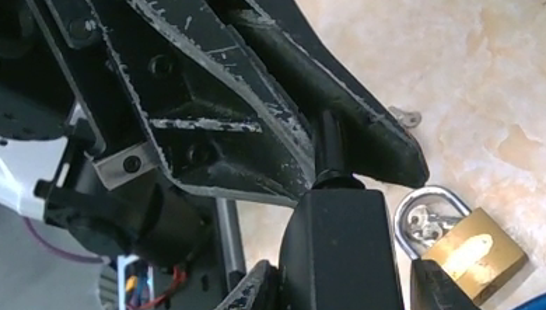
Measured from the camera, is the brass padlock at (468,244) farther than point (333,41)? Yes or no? No.
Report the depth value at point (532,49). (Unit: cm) 45.7 centimetres.
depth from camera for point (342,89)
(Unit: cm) Point (342,89) sits about 16.1 centimetres away.
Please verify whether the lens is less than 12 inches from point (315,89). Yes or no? Yes.
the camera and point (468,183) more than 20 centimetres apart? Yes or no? Yes.
